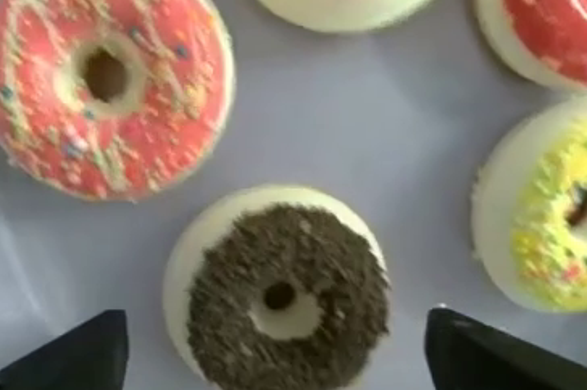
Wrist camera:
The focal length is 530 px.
Question: Suppose the robot is aiming for the red donut located at <578, 34> but is positioned above the pink donut located at <102, 53> by mistake. To fix this, should it move left or right?
Answer: right

Question: If the picture were rotated 90 degrees to the right, would the pink donut located at <102, 53> sit below or above the red donut located at <578, 34>?
Answer: above

Question: Could the gripper sweep through the whole left half of the photo and hit the yellow donut located at <582, 199>?
Answer: no

Question: If you read the image row by row starting at the top edge, which of the red donut located at <578, 34> or the yellow donut located at <582, 199> comes up first?
Answer: the red donut

